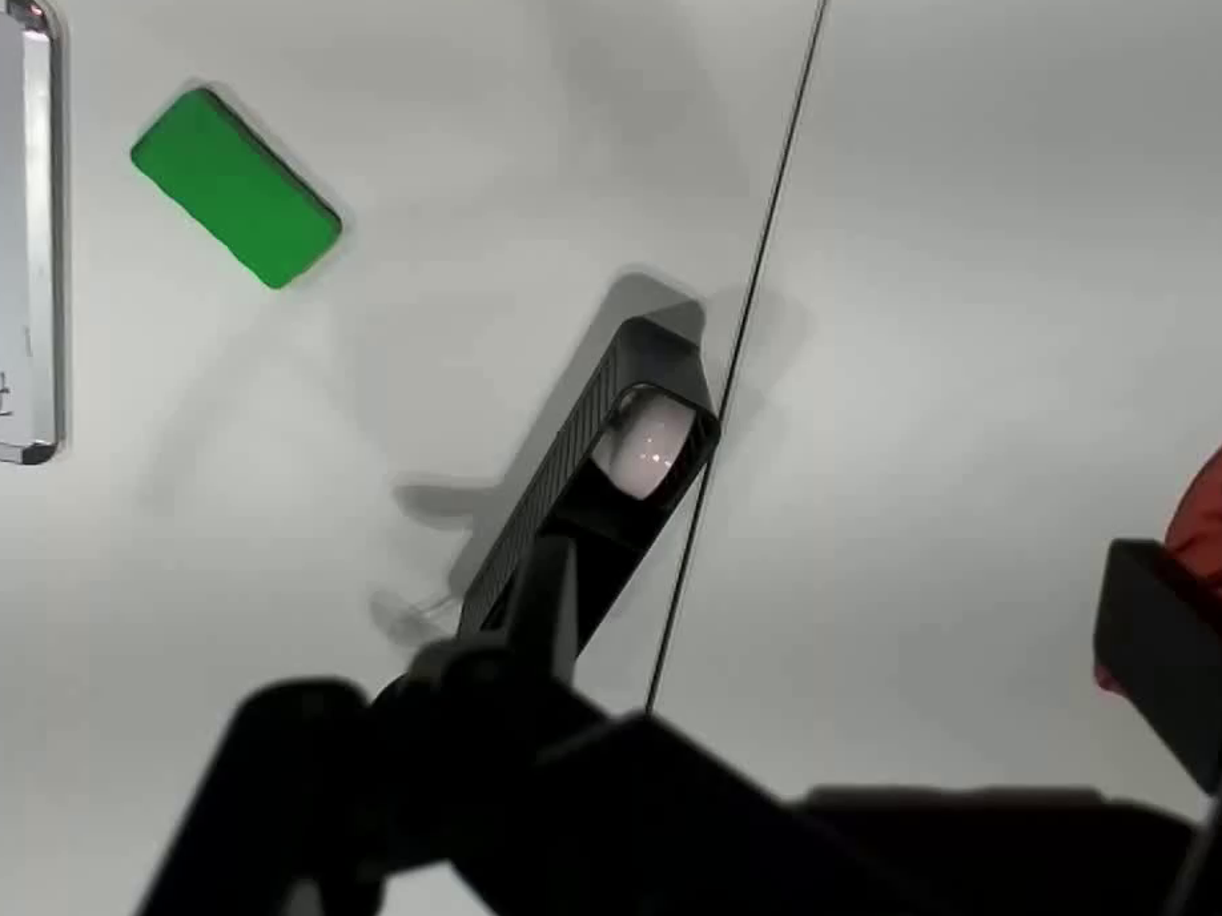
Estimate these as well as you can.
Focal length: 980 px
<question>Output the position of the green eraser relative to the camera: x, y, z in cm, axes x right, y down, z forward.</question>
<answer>(-24.2, -16.9, 52.8)</answer>
